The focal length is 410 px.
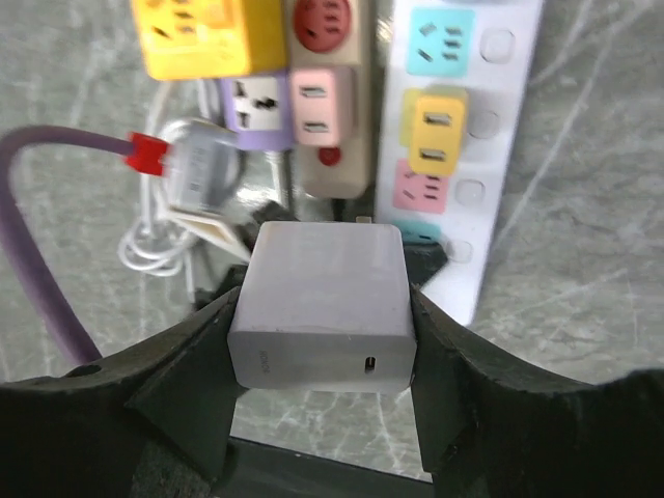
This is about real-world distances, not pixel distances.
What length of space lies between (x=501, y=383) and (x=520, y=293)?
10.41 inches

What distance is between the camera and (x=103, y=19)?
310 mm

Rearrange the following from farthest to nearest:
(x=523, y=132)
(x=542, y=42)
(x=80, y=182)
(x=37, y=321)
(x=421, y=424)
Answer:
(x=37, y=321), (x=80, y=182), (x=523, y=132), (x=542, y=42), (x=421, y=424)

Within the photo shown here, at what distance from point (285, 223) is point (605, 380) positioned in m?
0.30

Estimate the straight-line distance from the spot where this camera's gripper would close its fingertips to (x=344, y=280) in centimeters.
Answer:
1.7

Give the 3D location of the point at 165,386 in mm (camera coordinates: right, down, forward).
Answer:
(-34, 27, 78)

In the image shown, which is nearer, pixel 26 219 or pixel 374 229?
pixel 374 229

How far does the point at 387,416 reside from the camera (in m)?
0.40

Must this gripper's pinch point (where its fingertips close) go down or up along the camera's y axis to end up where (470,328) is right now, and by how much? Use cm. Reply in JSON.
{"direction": "down", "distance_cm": 4.8}

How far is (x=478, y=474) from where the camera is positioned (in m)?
0.07

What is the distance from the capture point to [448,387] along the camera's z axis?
3.25 inches

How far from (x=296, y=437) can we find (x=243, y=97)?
14.27 inches

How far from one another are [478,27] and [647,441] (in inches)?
9.19

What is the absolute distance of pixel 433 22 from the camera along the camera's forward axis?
0.22 metres

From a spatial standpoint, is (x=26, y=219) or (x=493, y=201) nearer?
(x=493, y=201)

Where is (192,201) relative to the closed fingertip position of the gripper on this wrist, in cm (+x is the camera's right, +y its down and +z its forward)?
(-6.4, -4.0, 4.1)

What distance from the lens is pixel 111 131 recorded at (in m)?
0.35

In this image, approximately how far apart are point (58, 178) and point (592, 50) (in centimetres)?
45.2

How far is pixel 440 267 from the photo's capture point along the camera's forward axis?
10.61 inches

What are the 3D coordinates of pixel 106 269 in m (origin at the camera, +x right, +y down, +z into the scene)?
(-0.247, 0.024, 0.428)

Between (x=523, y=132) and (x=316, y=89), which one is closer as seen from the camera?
(x=316, y=89)

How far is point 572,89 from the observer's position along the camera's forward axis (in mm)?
242

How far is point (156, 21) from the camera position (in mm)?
202

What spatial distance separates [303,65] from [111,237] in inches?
10.84

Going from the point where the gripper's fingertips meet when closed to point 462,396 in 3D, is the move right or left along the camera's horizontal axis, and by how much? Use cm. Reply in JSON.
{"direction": "right", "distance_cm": 2.8}

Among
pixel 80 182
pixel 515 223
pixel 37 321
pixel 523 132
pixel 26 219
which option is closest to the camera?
pixel 523 132

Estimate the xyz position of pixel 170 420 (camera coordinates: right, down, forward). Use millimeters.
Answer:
(-34, 35, 81)
